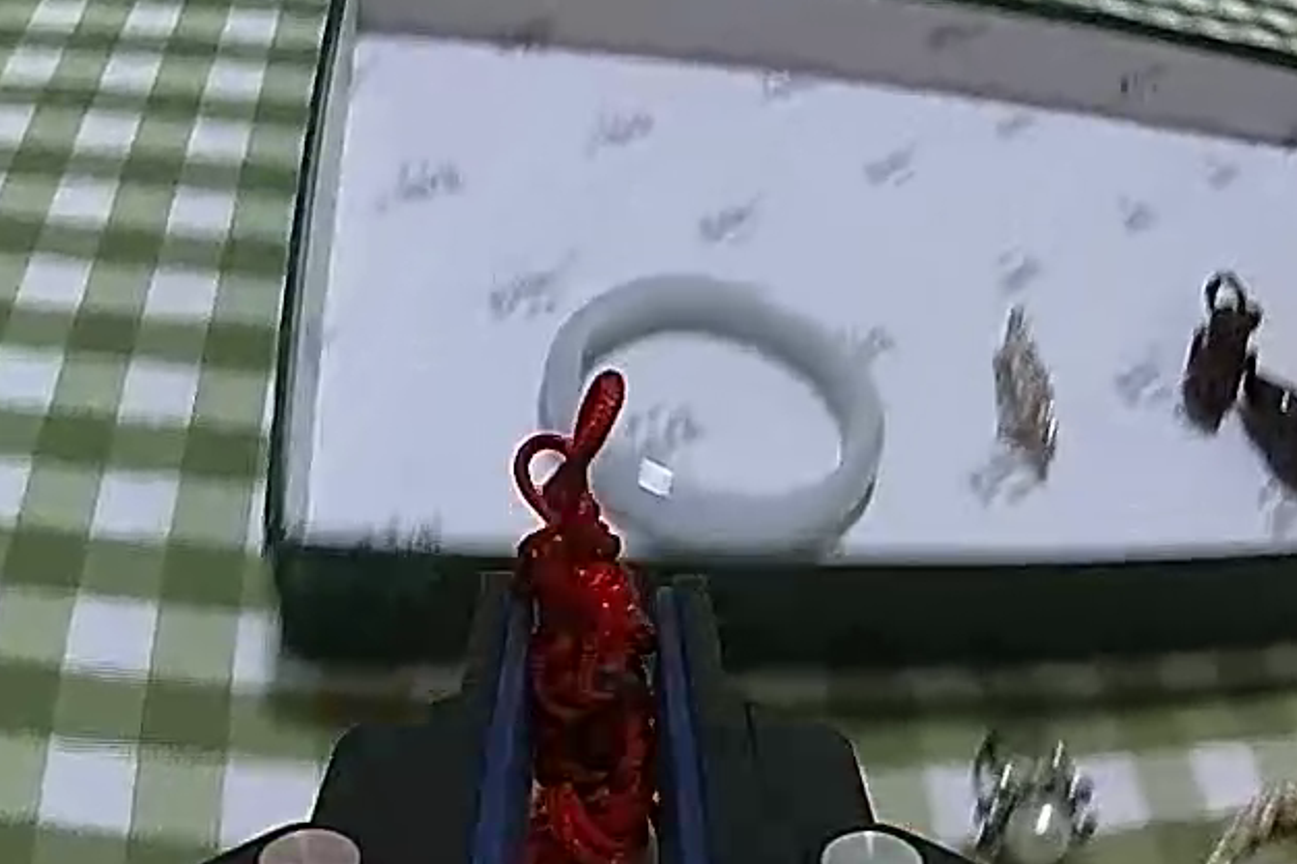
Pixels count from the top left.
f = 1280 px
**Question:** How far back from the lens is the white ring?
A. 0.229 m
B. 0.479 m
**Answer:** A.

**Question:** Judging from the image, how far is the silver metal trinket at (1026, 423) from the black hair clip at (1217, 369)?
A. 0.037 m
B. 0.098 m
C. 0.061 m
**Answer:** C.

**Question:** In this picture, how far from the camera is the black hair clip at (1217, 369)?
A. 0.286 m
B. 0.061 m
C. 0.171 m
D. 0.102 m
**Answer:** A.

